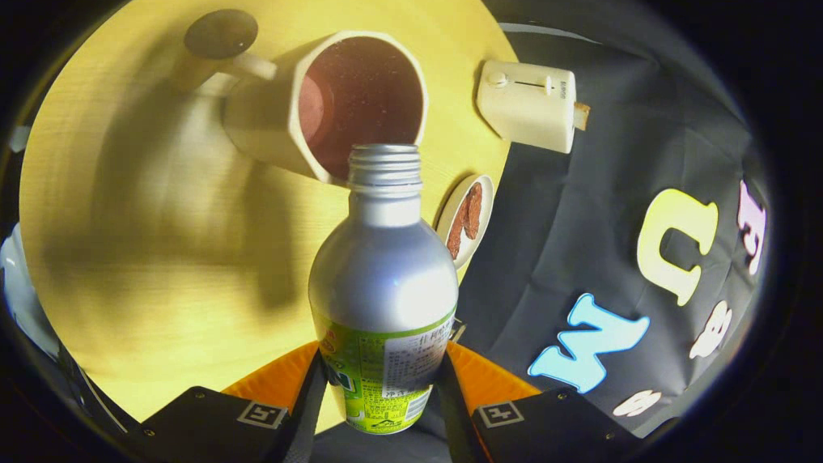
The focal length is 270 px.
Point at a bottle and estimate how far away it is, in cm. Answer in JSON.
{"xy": [383, 294], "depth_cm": 8.6}
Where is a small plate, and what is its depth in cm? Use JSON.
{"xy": [464, 218], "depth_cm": 47.5}
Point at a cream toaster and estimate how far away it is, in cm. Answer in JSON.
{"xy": [528, 104], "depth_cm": 30.1}
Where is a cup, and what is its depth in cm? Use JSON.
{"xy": [334, 104], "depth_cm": 19.0}
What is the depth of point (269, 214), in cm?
22.2
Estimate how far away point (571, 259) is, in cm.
57.2
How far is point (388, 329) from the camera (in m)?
0.09
